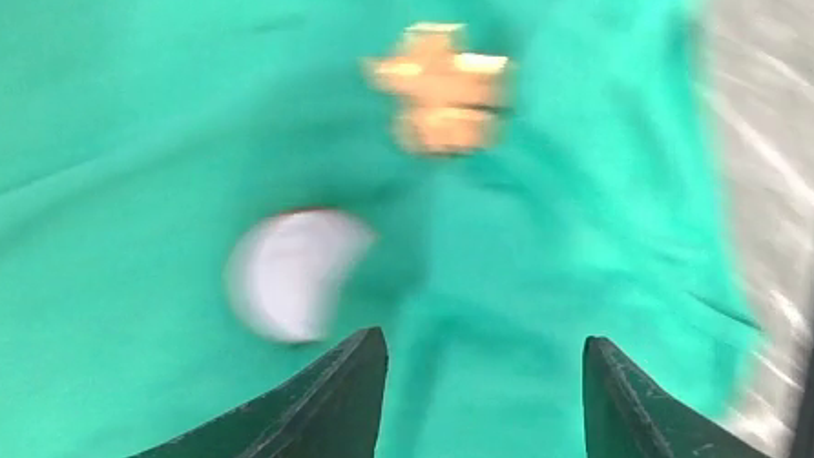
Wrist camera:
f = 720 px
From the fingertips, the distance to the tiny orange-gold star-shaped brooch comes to 122 mm.
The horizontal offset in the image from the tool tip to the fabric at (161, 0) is 103 mm left.
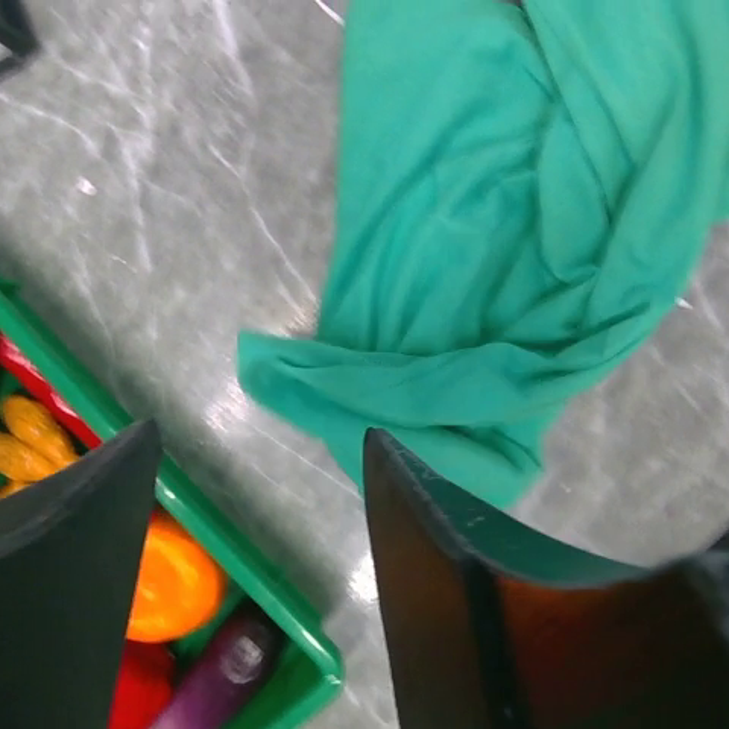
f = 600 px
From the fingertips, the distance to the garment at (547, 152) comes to 255 mm.
